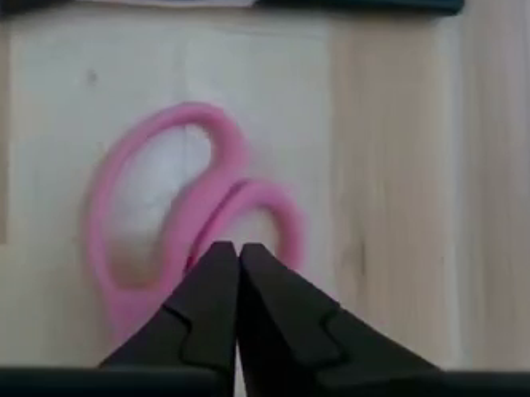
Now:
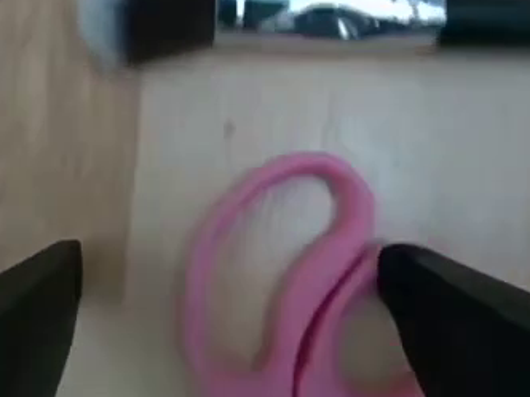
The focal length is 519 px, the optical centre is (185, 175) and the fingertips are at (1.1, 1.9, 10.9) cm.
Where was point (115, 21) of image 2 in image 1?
out of view
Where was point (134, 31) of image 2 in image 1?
out of view
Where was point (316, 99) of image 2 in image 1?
[164, 49]
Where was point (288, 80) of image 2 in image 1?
[140, 32]
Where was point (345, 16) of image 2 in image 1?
out of view
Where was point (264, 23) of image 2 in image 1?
out of view
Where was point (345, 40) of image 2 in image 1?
out of view
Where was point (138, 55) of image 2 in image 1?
[8, 7]
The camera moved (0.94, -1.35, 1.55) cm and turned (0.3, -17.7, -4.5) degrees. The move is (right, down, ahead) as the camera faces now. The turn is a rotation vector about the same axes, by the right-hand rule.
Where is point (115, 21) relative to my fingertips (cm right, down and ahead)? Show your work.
In image 1: out of view, so can't triangulate
Depth by eye ≈ 10.1 cm
Right of the camera = (x - centre x) · depth / focal length = (115 - 185) · 10.1 / 519 = -1.4 cm
Down from the camera = (y - centre y) · depth / focal length = (21 - 175) · 10.1 / 519 = -3.0 cm
From the fingertips = (right, down, depth) - fingertips = (-1.4, -3.0, 10.1) - (1.1, 1.9, 10.9) = (-2.5, -4.9, -0.8) cm
If I closed now, would that point be between the fingertips? no
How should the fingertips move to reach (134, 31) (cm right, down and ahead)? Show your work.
In image 1: out of view, so can't triangulate
Depth by eye ≈ 10.1 cm
Right of the camera = (x - centre x) · depth / focal length = (134 - 185) · 10.1 / 519 = -1.0 cm
Down from the camera = (y - centre y) · depth / focal length = (31 - 175) · 10.1 / 519 = -2.8 cm
From the fingertips = (right, down, depth) - fingertips = (-1.0, -2.8, 10.1) - (1.1, 1.9, 10.9) = (-2.1, -4.7, -0.8) cm
If I closed now, would that point be between the fingertips? no
